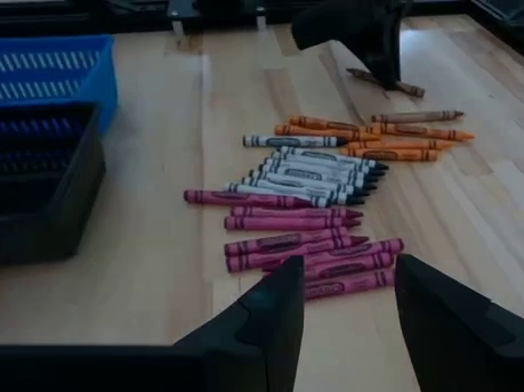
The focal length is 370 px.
Relative to the black basket near 25,161, is steering to the left a move away from or toward it?
Answer:
toward
A puck slides from the black basket near 25,161 horizontally toward the left border of the image. Will it go over the image's central vertical line?
Answer:
no
If you had to nudge the crayon near 248,261 into the gripper's reach, which direction, left or right, in the camera frame would you nudge it?
Answer:
right
